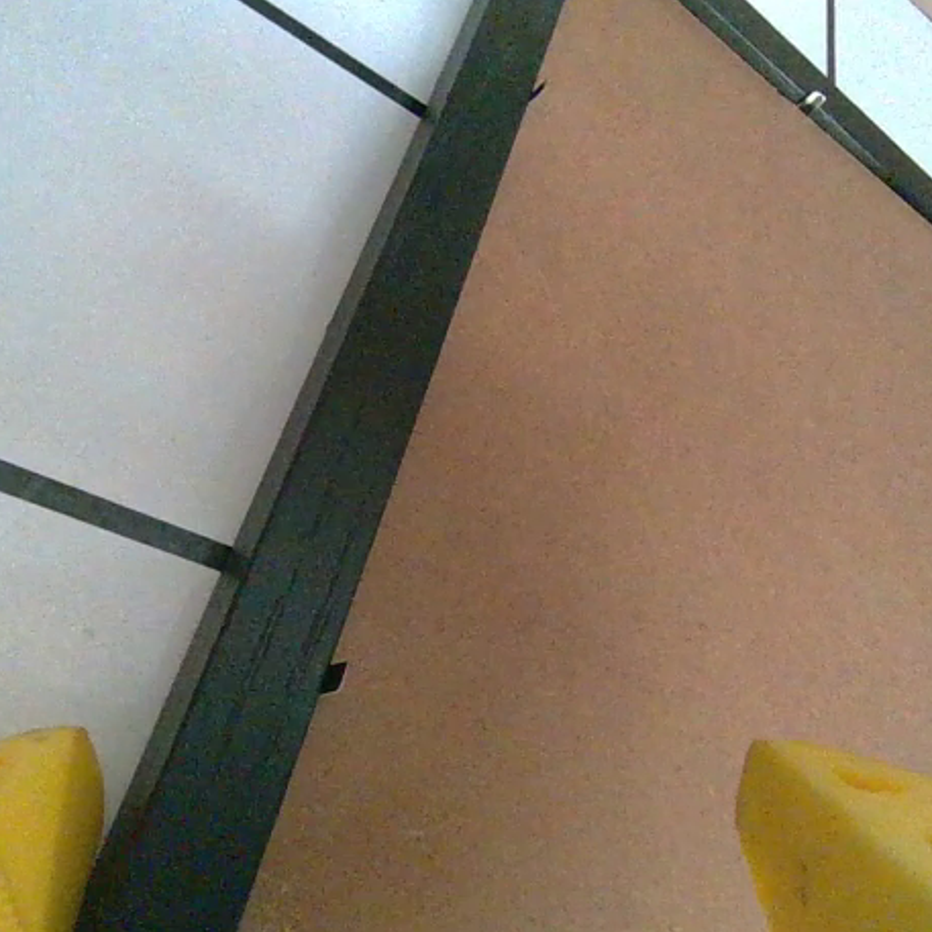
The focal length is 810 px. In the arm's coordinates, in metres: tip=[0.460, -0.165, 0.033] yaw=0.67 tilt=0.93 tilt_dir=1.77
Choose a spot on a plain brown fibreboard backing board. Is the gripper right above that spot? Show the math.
Plain brown fibreboard backing board: at (680, 500)
Going straight down, the gripper lands at: (340, 775)
Offset right in the image ≈ 0.076 m
Offset up in the image ≈ 0.053 m
Image right, in the arm's axes = (cos(yaw), sin(yaw)) = (cos(0.67), sin(0.67)) = (0.784, 0.621)
Image up, in the arm's axes = (-sin(yaw), cos(yaw)) = (-0.621, 0.784)
Move = offset right × image right + offset up × image up = 0.076 × (0.784, 0.621) + 0.053 × (-0.621, 0.784) = (0.027, 0.089) m
Target = tip + move = (0.460, -0.165) + (0.027, 0.089) = (0.487, -0.076) m
Distance to move = √(0.027² + 0.089²) = 0.093 m
Lined up (within 0.02 m)? 0.093 ≥ 0.02, so no
